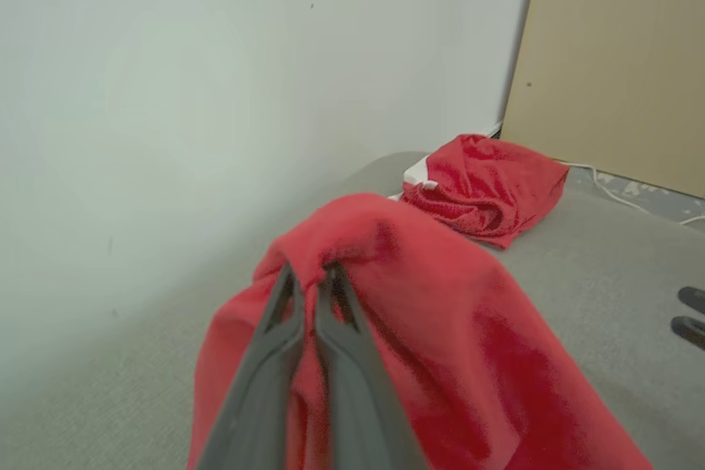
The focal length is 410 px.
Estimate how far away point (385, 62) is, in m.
0.757
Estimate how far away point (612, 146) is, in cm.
127.5
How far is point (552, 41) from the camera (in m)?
1.228
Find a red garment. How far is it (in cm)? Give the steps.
Pixel: (499, 181)
Edges: (426, 159), (546, 214)
Size in the image = √((546 − 426)² + (214 − 159)²) = 132 px
Physical size ≈ 14.1 cm
Depth = focal length × physical size / size in the image = 410 × 14.1 / 132 = 43.8 cm
